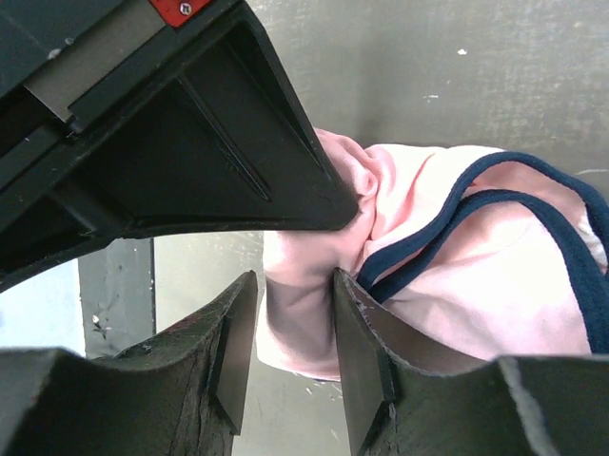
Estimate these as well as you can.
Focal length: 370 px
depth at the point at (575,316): 105 millimeters.
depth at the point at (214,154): 104 millimeters.
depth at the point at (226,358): 88 millimeters.
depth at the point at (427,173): 124 millimeters.
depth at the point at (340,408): 173 millimeters.
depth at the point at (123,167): 93 millimeters.
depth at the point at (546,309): 109 millimeters.
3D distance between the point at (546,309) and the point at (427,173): 54 millimeters.
